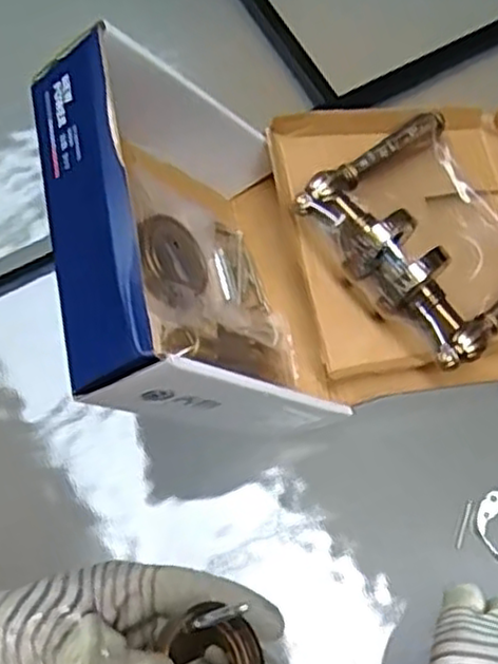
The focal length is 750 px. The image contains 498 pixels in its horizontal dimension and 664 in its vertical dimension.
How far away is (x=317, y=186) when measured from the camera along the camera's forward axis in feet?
1.519

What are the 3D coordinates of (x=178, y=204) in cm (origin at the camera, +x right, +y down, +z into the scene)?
(-4.3, -7.7, 47.0)

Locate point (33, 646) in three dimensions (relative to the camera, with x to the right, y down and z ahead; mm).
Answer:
(-89, 130, 303)

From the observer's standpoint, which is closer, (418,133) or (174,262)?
(174,262)

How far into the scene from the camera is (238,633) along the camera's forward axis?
13.25 inches

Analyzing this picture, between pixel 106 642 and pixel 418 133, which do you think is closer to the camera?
pixel 106 642

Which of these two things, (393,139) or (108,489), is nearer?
(393,139)

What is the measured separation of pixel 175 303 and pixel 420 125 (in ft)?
0.720

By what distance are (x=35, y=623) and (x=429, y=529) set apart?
0.317 m

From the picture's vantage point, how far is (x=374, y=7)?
1.149 meters

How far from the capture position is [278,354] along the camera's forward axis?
1.574ft

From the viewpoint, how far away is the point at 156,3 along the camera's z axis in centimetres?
120.0

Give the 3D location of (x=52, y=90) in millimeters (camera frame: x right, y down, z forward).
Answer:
(-98, -119, 389)

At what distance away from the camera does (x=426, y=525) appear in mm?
537

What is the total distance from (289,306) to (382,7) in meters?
0.819

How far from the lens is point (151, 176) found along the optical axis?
17.89 inches

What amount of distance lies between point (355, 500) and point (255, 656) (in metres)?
0.238

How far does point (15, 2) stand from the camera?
3.707ft

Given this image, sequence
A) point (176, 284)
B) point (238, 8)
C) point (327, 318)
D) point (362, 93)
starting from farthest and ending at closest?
point (238, 8), point (362, 93), point (327, 318), point (176, 284)

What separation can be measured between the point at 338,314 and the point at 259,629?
213 millimetres

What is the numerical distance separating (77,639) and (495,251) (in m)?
0.350

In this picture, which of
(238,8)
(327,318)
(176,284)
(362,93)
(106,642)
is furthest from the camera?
(238,8)

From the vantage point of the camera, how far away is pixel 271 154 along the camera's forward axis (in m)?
0.496
